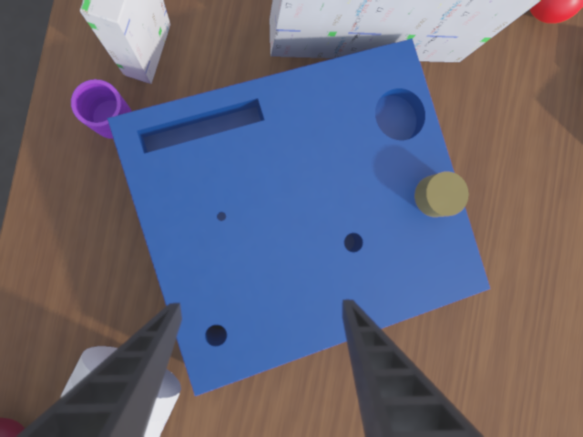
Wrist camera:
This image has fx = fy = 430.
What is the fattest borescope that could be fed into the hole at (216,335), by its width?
approximately 1.4 cm
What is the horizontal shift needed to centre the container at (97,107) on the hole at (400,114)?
approximately 20.7 cm
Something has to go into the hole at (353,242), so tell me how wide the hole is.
approximately 1.4 cm
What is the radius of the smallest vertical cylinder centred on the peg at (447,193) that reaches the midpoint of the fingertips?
approximately 14.1 cm
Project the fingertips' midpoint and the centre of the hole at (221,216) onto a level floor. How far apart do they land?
approximately 4.4 cm
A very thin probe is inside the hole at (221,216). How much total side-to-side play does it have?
approximately 0.6 cm
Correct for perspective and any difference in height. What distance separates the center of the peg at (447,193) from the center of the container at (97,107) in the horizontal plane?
approximately 23.9 cm
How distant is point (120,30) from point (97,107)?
approximately 9.4 cm
